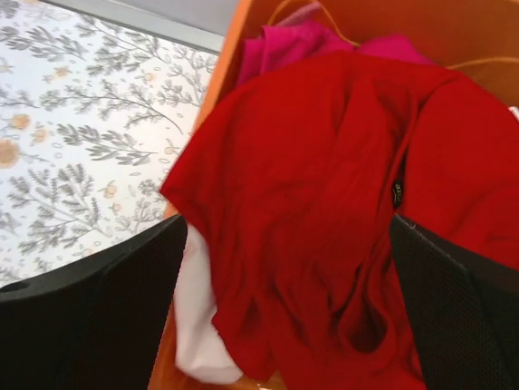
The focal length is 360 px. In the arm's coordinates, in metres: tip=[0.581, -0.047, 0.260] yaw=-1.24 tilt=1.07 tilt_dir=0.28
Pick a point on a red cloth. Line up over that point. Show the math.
Red cloth: pixel (283, 179)
Spot straight below the gripper: (280, 229)
Offset right in the picture ~ 0.002 m
Offset up in the picture ~ 0.029 m
Picture right, in the arm's axes = (cos(yaw), sin(yaw)) = (cos(-1.24), sin(-1.24)) = (0.325, -0.946)
Picture up, in the arm's axes = (-sin(yaw), cos(yaw)) = (0.946, 0.325)
Move = offset right * picture right + offset up * picture up = 0.002 * (0.325, -0.946) + 0.029 * (0.946, 0.325) = (0.028, 0.008) m
New position = tip + move = (0.581, -0.047) + (0.028, 0.008) = (0.609, -0.039) m
Length of the move = sqrt(0.028**2 + 0.008**2) = 0.029 m
Lined up before moving (within 0.02 m)? 0.029 >= 0.02, so no
